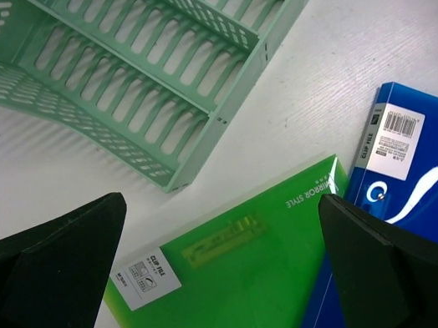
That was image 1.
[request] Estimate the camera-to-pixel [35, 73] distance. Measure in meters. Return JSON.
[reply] {"answer_m": 0.399}
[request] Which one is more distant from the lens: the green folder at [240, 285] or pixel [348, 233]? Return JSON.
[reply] {"answer": "green folder at [240, 285]"}
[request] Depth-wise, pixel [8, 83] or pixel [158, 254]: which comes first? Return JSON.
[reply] {"answer": "pixel [8, 83]"}
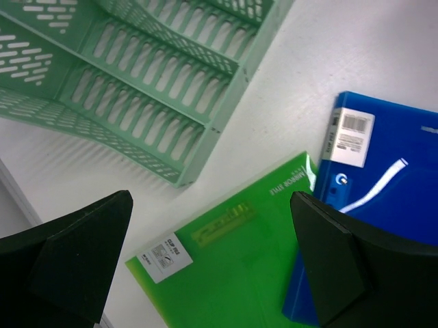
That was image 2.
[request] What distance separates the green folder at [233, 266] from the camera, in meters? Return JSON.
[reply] {"answer_m": 0.383}
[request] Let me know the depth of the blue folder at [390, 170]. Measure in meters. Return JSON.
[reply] {"answer_m": 0.339}
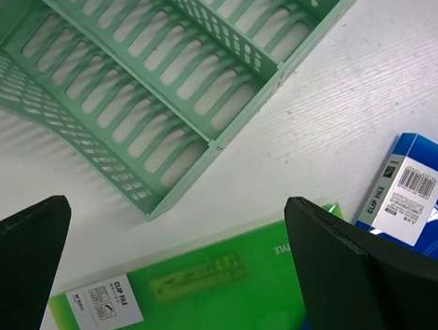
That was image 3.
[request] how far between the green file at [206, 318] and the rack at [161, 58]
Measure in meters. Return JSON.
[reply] {"answer_m": 0.268}
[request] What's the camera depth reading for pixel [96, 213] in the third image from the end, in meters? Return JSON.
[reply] {"answer_m": 0.123}
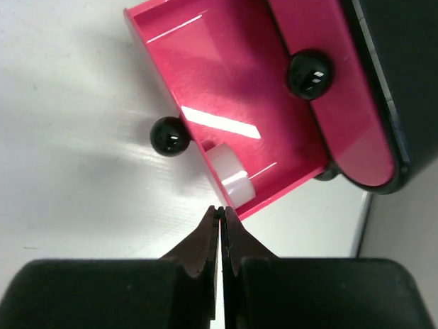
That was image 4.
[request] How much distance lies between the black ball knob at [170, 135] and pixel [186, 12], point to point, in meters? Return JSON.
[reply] {"answer_m": 0.095}
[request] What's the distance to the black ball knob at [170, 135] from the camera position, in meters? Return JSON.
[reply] {"answer_m": 0.203}
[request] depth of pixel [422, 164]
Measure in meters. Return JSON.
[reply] {"answer_m": 0.169}
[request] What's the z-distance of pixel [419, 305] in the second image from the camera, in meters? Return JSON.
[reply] {"answer_m": 0.059}
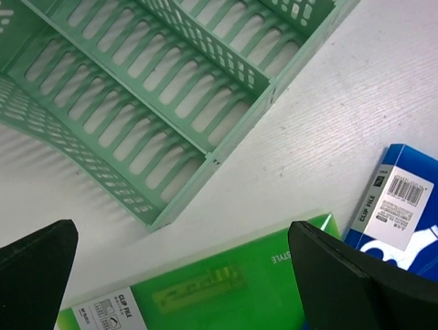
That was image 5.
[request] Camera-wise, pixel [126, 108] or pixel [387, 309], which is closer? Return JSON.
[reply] {"answer": "pixel [387, 309]"}
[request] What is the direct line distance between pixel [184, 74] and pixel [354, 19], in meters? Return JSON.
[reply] {"answer_m": 0.183}
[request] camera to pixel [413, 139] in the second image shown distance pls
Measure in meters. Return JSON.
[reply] {"answer_m": 0.337}
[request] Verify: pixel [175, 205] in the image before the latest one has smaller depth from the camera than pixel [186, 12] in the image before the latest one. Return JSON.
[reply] {"answer": false}
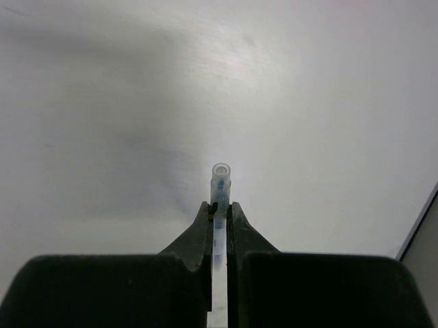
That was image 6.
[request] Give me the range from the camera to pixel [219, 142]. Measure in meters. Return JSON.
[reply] {"answer_m": 0.219}
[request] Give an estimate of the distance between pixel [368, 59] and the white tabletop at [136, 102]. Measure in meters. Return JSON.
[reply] {"answer_m": 0.188}
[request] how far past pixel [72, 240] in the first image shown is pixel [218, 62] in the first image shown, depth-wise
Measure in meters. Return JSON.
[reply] {"answer_m": 0.262}
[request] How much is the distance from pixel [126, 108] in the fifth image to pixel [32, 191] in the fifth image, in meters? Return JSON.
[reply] {"answer_m": 0.144}
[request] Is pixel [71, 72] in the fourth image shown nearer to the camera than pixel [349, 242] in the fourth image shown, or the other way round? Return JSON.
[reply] {"answer": "pixel [71, 72] in the fourth image shown"}
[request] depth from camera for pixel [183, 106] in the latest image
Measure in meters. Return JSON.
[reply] {"answer_m": 0.202}
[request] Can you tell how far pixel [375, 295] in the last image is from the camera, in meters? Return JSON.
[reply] {"answer_m": 0.031}
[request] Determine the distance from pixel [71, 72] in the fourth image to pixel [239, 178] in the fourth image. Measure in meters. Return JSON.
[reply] {"answer_m": 0.185}
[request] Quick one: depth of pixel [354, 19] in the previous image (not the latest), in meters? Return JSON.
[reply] {"answer_m": 0.380}
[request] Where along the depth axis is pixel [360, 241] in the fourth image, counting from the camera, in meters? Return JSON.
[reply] {"answer_m": 0.415}
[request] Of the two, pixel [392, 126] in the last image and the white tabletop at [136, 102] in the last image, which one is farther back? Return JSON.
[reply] {"answer": "pixel [392, 126] in the last image"}
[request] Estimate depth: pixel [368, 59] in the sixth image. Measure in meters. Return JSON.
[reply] {"answer_m": 0.218}
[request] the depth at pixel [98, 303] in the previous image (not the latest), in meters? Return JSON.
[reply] {"answer_m": 0.362}
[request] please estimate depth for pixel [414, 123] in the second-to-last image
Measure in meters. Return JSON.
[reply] {"answer_m": 0.368}
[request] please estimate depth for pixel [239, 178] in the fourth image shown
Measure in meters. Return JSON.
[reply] {"answer_m": 0.203}
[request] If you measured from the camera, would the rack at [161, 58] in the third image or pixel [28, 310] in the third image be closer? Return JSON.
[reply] {"answer": "pixel [28, 310] in the third image"}
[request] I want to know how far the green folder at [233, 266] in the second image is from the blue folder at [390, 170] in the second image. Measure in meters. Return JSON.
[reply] {"answer_m": 0.246}
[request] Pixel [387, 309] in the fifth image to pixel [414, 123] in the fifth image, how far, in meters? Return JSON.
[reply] {"answer_m": 0.339}
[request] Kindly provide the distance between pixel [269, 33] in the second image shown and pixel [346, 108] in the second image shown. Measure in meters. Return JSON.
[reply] {"answer_m": 0.137}
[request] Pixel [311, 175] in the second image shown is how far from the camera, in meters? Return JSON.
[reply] {"answer_m": 0.360}
